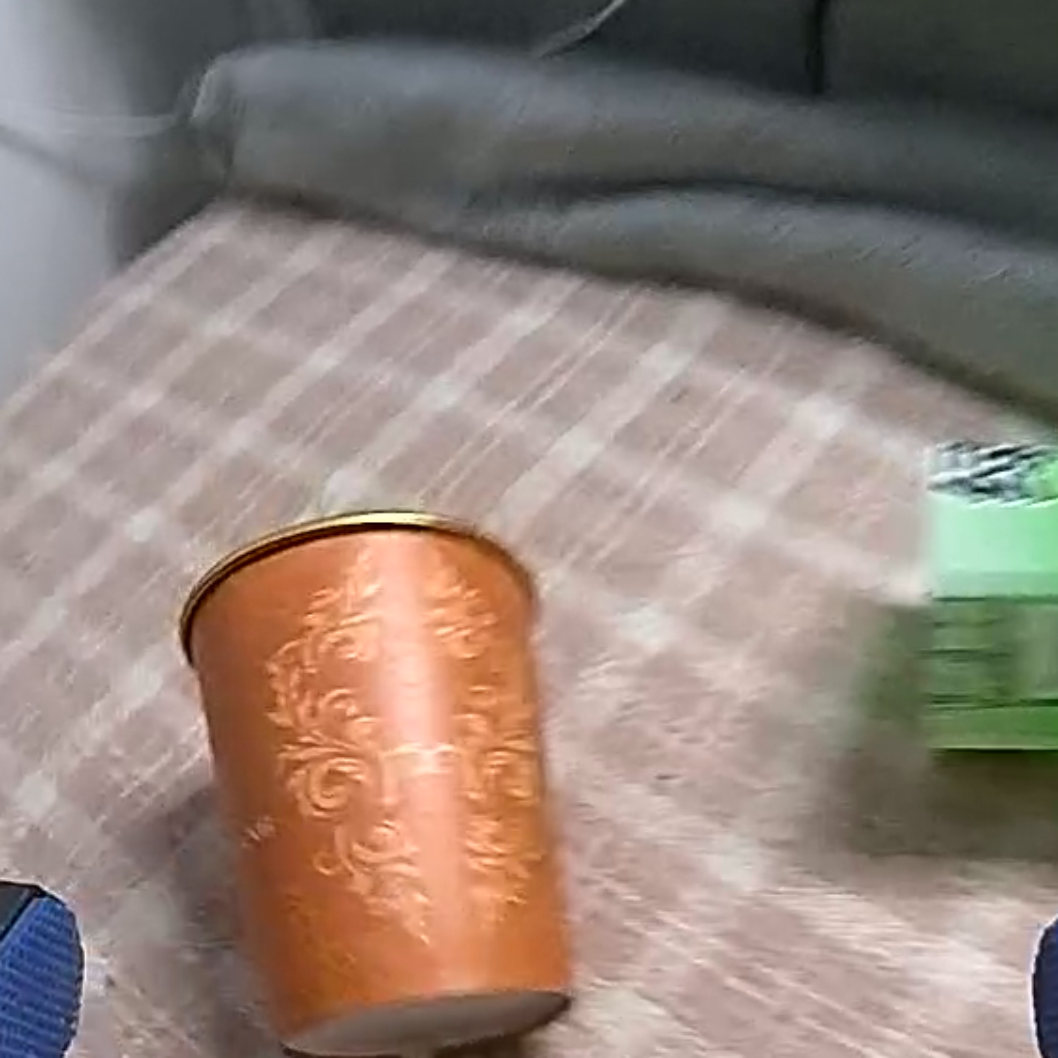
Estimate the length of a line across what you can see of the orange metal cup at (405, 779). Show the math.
Physical span ≈ 5.4 cm
Edges: (228, 819), (540, 750)
Apparent span = √((540 − 228)² + (819 − 750)²) = 320 px
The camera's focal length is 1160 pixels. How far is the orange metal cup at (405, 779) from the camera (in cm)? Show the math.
Distance from the camera = focal length × physical span ÷ apparent span = 1160 × 5.4 ÷ 320 = 19.6 cm
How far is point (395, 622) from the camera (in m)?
0.191
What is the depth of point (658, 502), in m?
0.279
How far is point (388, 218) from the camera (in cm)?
37.8
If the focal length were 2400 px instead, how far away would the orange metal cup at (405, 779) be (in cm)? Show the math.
Distance from the camera = focal length × physical span ÷ apparent span = 2400 × 5.4 ÷ 320 = 40.5 cm
